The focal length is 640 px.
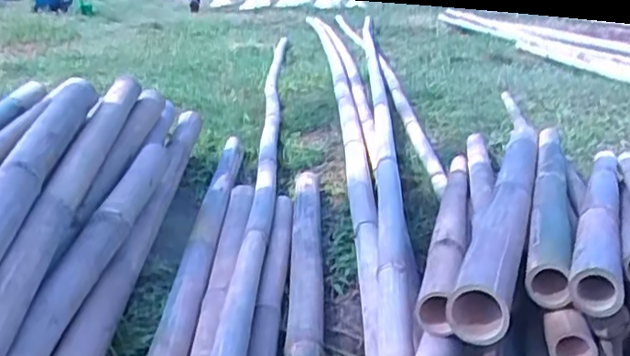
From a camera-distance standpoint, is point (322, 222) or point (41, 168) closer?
point (41, 168)

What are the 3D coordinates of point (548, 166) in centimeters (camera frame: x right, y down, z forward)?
(46.5, -2.3, 128.4)

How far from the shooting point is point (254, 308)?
1113mm

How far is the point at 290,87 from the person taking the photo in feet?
7.755

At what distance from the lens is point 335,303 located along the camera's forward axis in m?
1.230

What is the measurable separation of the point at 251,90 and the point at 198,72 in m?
0.385

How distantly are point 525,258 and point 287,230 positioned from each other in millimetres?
636

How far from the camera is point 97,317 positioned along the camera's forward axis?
1064 millimetres

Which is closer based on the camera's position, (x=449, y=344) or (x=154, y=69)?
(x=449, y=344)

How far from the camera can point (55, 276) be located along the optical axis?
100.9cm

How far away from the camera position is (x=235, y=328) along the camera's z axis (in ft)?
3.364

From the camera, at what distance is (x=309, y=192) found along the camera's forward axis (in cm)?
161.3

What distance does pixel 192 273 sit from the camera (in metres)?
1.232

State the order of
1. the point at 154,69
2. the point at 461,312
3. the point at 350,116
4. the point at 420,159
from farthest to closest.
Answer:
1. the point at 154,69
2. the point at 350,116
3. the point at 420,159
4. the point at 461,312

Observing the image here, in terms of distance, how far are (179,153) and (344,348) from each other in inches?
26.05

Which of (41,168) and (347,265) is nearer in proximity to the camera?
(41,168)

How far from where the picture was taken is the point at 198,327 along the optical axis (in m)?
1.083

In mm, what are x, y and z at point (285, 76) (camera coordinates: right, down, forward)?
(-118, -401, 2547)

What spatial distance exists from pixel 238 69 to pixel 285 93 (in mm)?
292

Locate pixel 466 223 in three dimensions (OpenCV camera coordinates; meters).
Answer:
(0.271, 0.081, 1.151)

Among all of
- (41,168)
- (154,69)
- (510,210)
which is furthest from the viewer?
(154,69)

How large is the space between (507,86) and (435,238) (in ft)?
5.172

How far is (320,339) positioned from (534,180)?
19.45 inches
